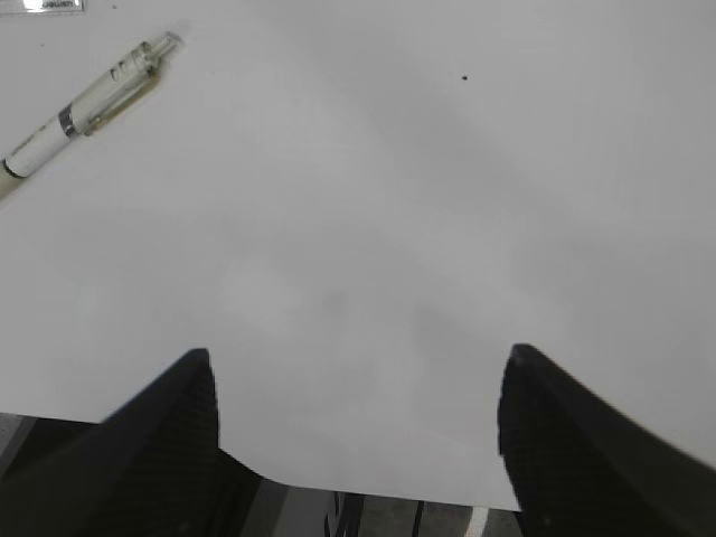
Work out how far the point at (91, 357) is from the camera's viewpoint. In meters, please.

0.278 m

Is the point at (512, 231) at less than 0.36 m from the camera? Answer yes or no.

yes

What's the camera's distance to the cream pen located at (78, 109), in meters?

0.239 m

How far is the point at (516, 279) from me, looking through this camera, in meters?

0.254 m

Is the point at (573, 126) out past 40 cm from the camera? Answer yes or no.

no

